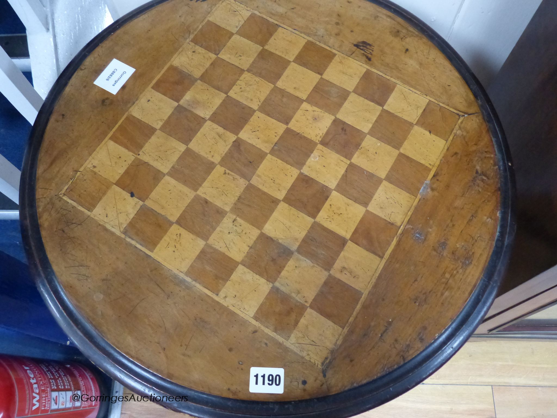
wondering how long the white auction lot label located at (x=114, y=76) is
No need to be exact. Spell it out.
Four centimetres
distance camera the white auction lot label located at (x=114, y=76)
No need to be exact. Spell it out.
Fifty-four centimetres
